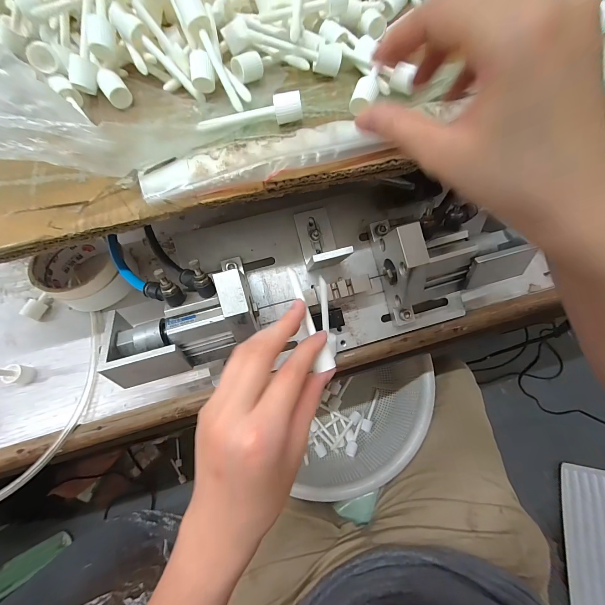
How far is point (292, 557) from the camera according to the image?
0.361 m

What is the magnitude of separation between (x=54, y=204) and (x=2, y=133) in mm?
61

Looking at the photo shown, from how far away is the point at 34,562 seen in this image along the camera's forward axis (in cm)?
73.6

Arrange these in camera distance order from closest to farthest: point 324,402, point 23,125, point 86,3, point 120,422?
point 23,125, point 86,3, point 120,422, point 324,402

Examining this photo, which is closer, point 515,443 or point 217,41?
point 217,41

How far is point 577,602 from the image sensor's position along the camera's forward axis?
0.812 metres

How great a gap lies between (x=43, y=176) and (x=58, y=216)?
0.151 feet

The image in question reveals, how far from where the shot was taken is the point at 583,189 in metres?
0.123

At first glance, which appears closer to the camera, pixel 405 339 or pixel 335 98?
pixel 335 98

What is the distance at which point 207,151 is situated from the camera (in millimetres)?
203

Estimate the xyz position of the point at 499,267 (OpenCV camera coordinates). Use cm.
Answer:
(17.7, -3.2, 25.4)

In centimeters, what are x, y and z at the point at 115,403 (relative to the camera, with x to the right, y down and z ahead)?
(-19.5, 10.5, 29.7)

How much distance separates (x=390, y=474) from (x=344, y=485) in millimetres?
70

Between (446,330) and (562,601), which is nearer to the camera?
(446,330)

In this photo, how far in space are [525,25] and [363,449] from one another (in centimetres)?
55.7

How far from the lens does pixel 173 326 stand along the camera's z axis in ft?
0.739

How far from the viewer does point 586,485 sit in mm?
861

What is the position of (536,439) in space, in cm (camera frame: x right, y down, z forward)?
(76.9, 45.1, 93.4)

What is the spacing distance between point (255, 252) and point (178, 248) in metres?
0.076

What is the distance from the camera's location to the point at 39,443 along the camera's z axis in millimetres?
281

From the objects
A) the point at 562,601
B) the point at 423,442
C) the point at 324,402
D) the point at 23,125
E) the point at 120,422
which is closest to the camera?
the point at 23,125

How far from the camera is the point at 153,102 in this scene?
0.794 feet

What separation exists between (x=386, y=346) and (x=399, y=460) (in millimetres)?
229
